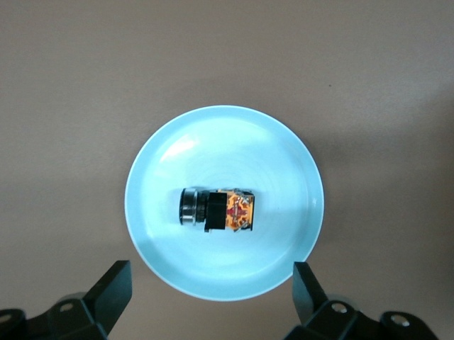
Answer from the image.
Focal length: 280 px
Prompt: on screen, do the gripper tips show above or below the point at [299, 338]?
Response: above

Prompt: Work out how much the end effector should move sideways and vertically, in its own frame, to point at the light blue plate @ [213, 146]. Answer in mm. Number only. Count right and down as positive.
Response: -5, -78

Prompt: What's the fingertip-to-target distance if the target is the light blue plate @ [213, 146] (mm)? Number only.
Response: 132

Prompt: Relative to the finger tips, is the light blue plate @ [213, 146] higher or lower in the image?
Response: higher

